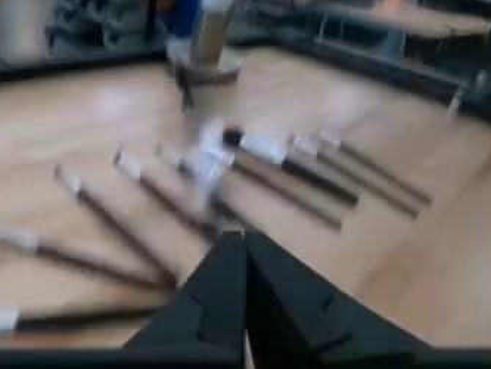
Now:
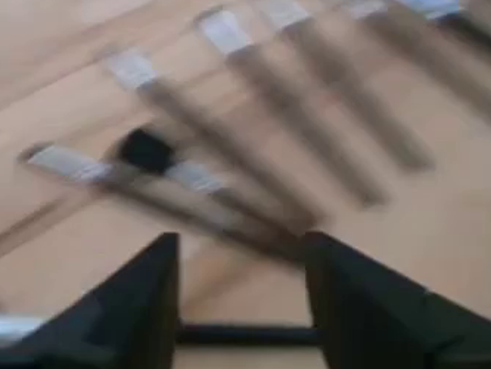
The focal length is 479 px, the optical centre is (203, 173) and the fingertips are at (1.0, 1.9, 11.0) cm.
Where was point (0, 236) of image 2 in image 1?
out of view
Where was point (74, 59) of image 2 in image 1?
[26, 176]
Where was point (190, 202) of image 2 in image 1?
[99, 261]
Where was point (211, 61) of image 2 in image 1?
[119, 183]
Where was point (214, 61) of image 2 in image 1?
[122, 182]
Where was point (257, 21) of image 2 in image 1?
[154, 161]
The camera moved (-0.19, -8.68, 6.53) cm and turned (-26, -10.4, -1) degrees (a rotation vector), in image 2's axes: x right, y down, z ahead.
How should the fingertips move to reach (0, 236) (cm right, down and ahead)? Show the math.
Same point in image 1: out of view, so can't triangulate
Depth by eye ~ 18.6 cm
Right of the camera = (x - centre x) * depth / focal length = (0 - 203) * 18.6 / 479 = -7.9 cm
Down from the camera = (y - centre y) * depth / focal length = (236 - 173) * 18.6 / 479 = 2.4 cm
Offset = (right, down, depth) - fingertips = (-7.9, 2.4, 18.6) - (1.0, 1.9, 11.0) = (-8.9, 0.5, 7.6) cm
Between the fingers? no
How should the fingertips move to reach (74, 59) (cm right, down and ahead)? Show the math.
Same point in image 1: (26, 176)
Lens distortion: small
Without the rotation = (26, 176) rotated by (26, 10.4, 1) degrees = (110, -54)
Shift in y = -54 - 59 = -113 px
Pixels from centre = -54 - 173 = -227 px
Depth = (focal length * move down - pixels from centre * move ahead) / shift = (479 * (-8.68) - (-227) * 6.53) / (-113) = (-4157.72 - (-1482.31)) / (-113) = -2675.41 / (-113) = 23.7 cm
Right of the camera = (x - centre x) * depth / focal length = (74 - 203) * 23.7 / 479 = -6.4 cm
Down from the camera = (y - centre y) * depth / focal length = (59 - 173) * 23.7 / 479 = -5.6 cm
Offset = (right, down, depth) - fingertips = (-6.4, -5.6, 23.7) - (1.0, 1.9, 11.0) = (-7.4, -7.5, 12.7) cm
Between the fingers? no
